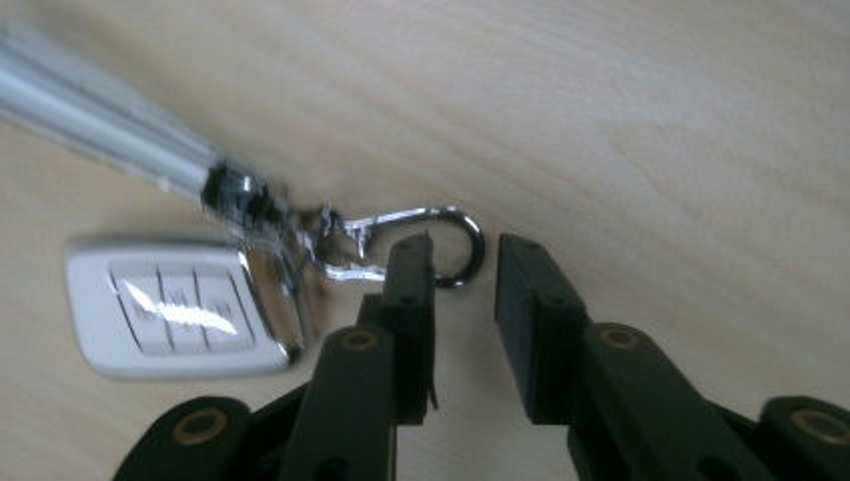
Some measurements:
(1) The white car key fob — depth? Use a full sentence.
Solution: The white car key fob has a depth from the camera of 0.114 meters.
(2) Along its longest axis, how long is the white car key fob? Use a full sentence.
Solution: The physical length of the white car key fob comes to roughly 0.061 meters.
